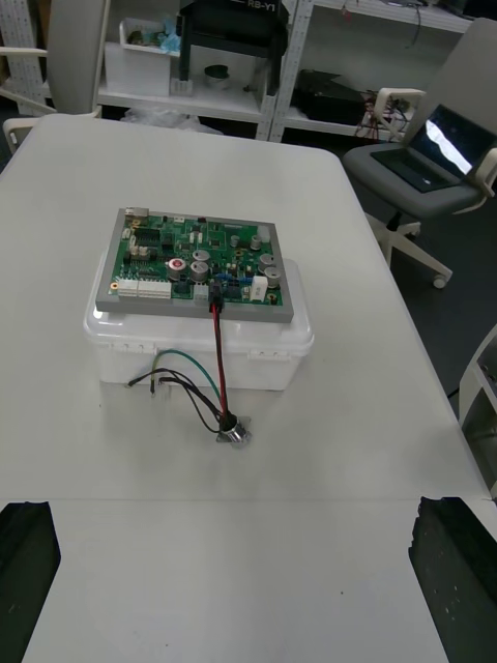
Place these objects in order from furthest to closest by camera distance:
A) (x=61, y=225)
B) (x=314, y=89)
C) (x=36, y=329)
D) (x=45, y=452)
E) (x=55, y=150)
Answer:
(x=314, y=89) → (x=55, y=150) → (x=61, y=225) → (x=36, y=329) → (x=45, y=452)

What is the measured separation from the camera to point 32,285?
1.925 feet

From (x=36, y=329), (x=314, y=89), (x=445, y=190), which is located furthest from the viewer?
(x=314, y=89)

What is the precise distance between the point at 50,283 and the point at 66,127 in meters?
0.54

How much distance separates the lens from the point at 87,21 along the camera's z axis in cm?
97.5

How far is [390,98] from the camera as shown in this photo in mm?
1739

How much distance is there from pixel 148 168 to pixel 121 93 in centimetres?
218.5

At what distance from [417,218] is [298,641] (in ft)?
4.95

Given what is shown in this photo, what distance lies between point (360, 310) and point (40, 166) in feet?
2.22

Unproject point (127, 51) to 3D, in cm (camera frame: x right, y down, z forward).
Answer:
(-70.5, -167.9, 241.8)

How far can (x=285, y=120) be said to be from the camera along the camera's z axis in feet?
9.29

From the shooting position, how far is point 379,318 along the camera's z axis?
661 mm

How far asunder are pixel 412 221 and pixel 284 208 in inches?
62.22

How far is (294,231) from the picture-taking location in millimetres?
794

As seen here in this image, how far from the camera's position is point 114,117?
8.824ft

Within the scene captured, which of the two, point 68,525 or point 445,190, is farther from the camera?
point 445,190

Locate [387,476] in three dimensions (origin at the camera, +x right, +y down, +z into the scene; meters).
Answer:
(0.167, 0.171, 0.472)

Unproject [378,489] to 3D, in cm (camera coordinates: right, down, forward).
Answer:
(15.1, 18.1, 45.8)

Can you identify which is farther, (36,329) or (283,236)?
(283,236)

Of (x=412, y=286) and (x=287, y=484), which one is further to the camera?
(x=412, y=286)

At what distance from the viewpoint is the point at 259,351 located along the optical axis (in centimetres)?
44.0

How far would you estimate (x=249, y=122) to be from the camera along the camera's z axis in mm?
2850

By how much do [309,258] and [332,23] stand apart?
2756 mm
